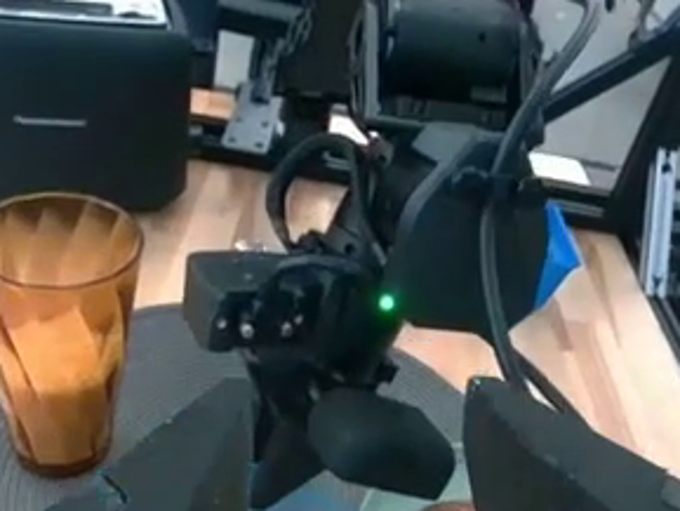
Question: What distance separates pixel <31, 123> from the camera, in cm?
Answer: The depth is 61.5 centimeters.

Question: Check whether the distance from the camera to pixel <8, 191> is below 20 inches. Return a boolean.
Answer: False

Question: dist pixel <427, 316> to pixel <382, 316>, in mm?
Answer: Roughly 21 millimeters in a straight line.

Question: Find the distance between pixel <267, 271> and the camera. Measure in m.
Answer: Looks like 0.320 meters.

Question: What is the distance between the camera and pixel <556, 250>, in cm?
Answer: The camera is 72.4 centimeters from pixel <556, 250>.

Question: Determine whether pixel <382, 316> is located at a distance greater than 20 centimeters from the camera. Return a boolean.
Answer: True

